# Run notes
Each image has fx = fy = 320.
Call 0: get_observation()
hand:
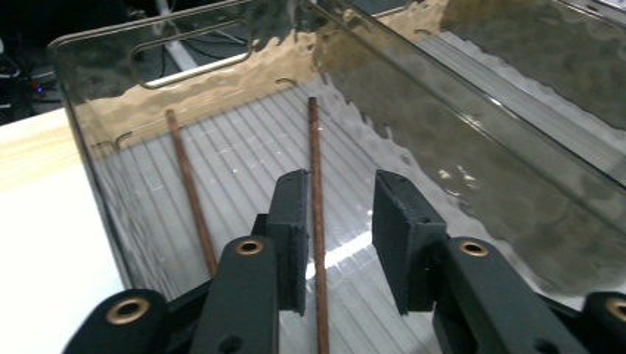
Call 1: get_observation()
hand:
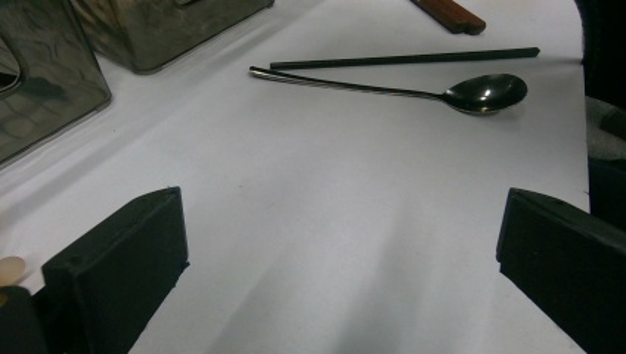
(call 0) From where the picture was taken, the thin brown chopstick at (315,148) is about 0.230 metres away.
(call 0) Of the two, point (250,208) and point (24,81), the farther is point (24,81).
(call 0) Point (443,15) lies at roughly 0.338 metres from the camera.
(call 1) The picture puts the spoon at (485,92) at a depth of 0.212 metres.
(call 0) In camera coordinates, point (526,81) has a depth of 0.292 metres.
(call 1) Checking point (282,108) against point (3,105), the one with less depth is point (3,105).
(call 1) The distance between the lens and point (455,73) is 0.250 metres.
